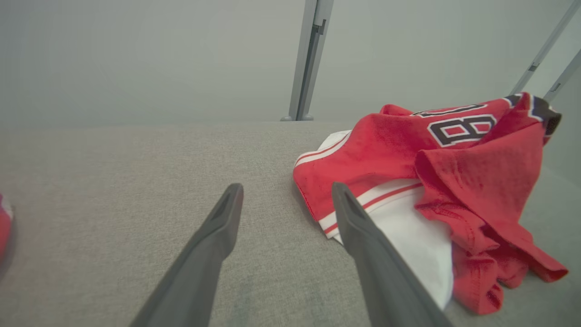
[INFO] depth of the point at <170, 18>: 43 cm
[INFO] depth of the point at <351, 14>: 55 cm
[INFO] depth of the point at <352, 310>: 15 cm
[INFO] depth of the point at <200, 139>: 29 cm
